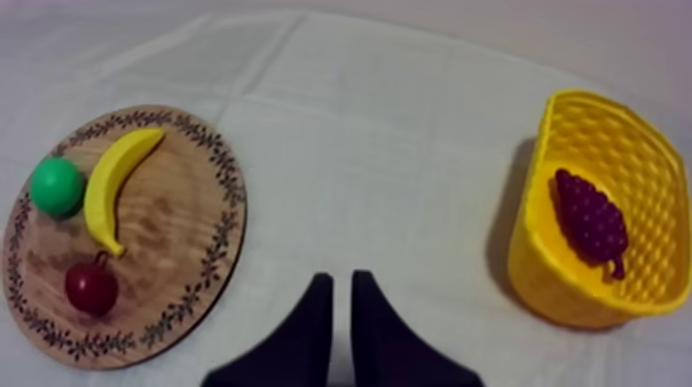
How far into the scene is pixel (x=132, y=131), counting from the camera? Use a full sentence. Looking through the camera, pixel (x=132, y=131) is about 0.404 metres away.
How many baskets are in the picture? There is one basket.
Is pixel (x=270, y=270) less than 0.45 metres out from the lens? yes
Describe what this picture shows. A dark two-fingered gripper is over a pale cloth, with a round wooden board holding a toy banana, a green ball and a red fruit on the left, and a yellow basket holding purple toy grapes on the right.
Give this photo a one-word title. Fruit
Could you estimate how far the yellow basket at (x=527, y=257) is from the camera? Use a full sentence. The range from the camera to the yellow basket at (x=527, y=257) is 0.274 metres.
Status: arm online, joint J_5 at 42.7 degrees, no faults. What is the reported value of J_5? J_5 is reported at 42.7 degrees.
